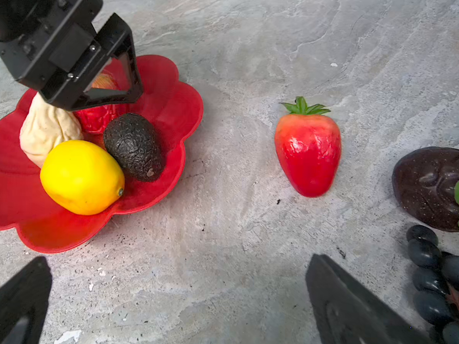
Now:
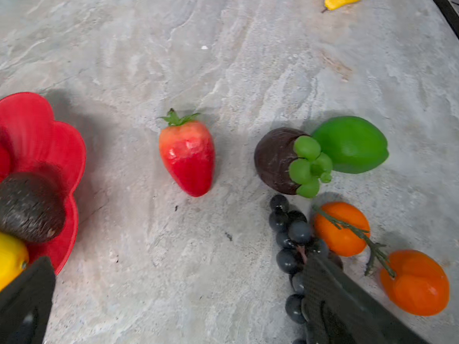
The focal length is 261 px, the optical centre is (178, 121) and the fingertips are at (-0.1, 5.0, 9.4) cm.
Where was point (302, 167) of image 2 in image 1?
out of view
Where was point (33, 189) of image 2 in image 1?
[147, 128]
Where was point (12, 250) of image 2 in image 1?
[116, 173]
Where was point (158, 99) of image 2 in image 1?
[275, 98]
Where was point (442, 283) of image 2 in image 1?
out of view
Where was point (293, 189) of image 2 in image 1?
[454, 218]
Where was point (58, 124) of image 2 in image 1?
[181, 85]
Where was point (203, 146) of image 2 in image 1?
[331, 141]
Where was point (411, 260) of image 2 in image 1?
out of view
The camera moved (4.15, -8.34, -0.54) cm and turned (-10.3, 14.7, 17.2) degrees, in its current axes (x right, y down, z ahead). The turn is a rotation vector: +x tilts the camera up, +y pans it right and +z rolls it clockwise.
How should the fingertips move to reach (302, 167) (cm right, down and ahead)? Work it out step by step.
Match in image 1: out of view, so can't triangulate
Depth: about 22.0 cm
Right of the camera: about 10.4 cm
Down from the camera: about 3.6 cm
From the fingertips = (right, down, depth) - fingertips = (10.4, 3.6, 22.0) - (-0.1, 5.0, 9.4) = (10.5, -1.4, 12.6) cm
Between the fingers? no
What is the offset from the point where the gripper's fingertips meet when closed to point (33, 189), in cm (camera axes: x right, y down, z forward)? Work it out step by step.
Match in image 1: (147, 128)
Lens distortion: small
Without the rotation = (147, 128) rotated by (10.3, -14.7, -17.2) degrees = (72, 100)
Disparity in y = 100 - 189 = -89 px
Pixels from centre = 100 - 121 = -21 px
Depth = (focal length * move down - pixels from centre * move ahead) / disparity = (261 * (-8.34) - (-21) * (-0.54)) / (-89) = (-2176.74 - 11.34) / (-89) = -2188.08 / (-89) = 24.6 cm
Right of the camera: about -13.7 cm
Down from the camera: about 6.1 cm
From the fingertips = (right, down, depth) - fingertips = (-13.7, 6.1, 24.6) - (-0.1, 5.0, 9.4) = (-13.6, 1.1, 15.2) cm
Between the fingers? no
